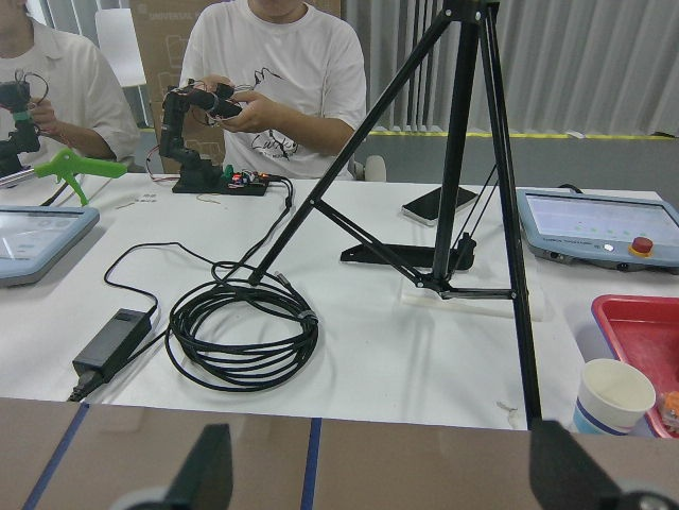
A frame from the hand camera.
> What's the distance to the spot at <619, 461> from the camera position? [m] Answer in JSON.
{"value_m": 0.451}
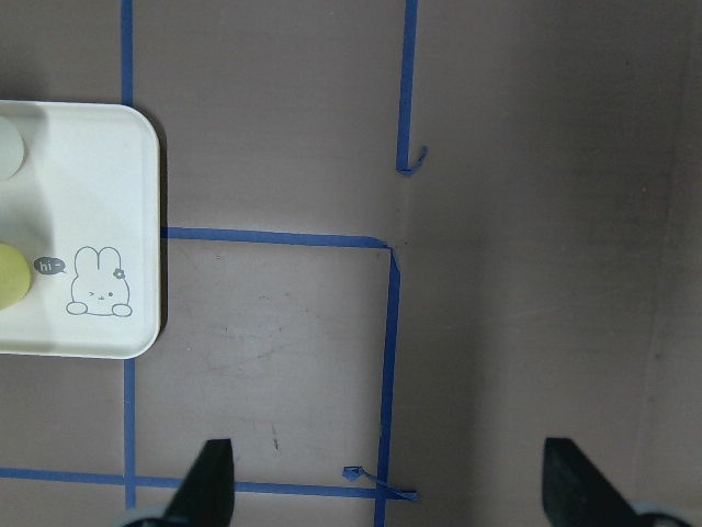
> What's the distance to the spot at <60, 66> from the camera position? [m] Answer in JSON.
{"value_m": 0.435}
